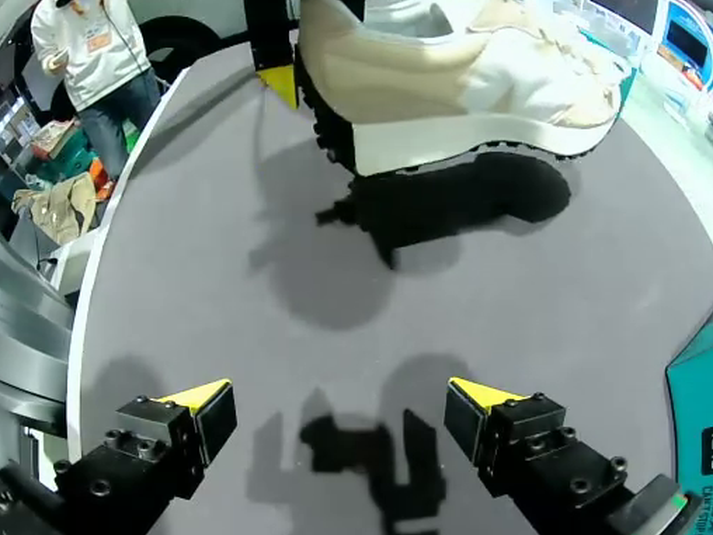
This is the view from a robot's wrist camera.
the camera and the spot at pixel (404, 152) less than 28 centimetres apart?

yes

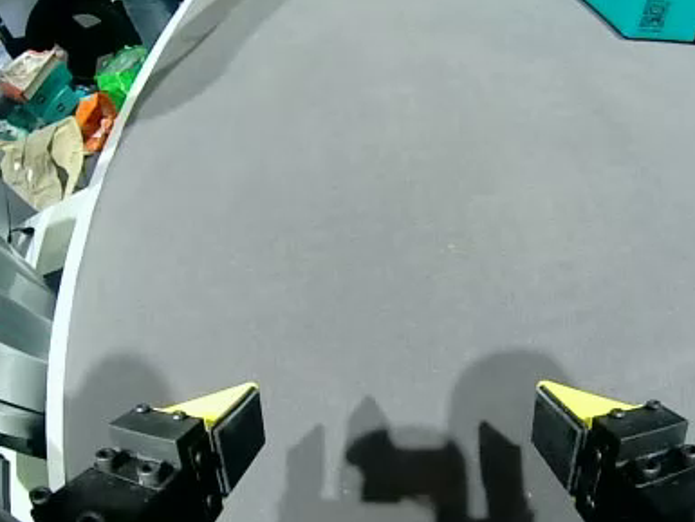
the camera and the spot at pixel (123, 161) less than 80 centimetres apart?

yes

